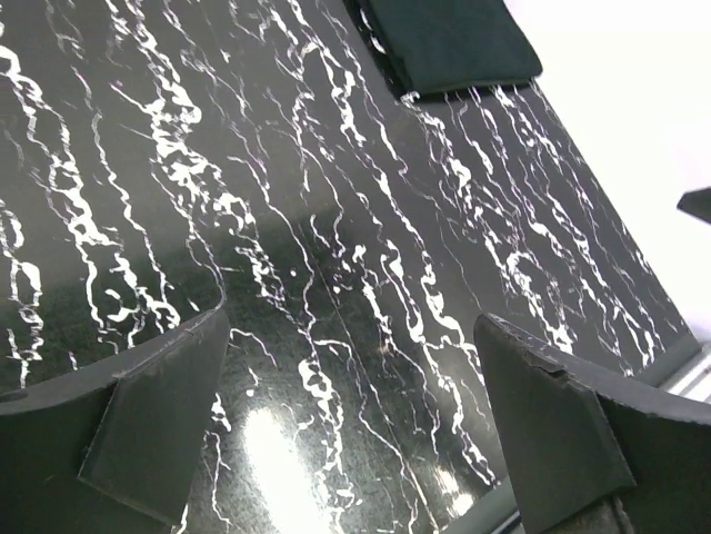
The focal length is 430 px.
### Need to know if the spot at pixel x=344, y=265 is further from the camera than the spot at pixel x=591, y=255. (Y/N)
N

### Tell me the distance from the viewpoint to the spot at pixel x=463, y=288. Round it. Tell me briefly.
Its depth is about 21 in.

### What's the camera's distance to the spot at pixel x=243, y=198? Round it. Tell me briefly.
It's about 18 in away.

### Does the gap between the lens and the spot at pixel x=583, y=511 exceed 1.6 in? (Y/N)
Y

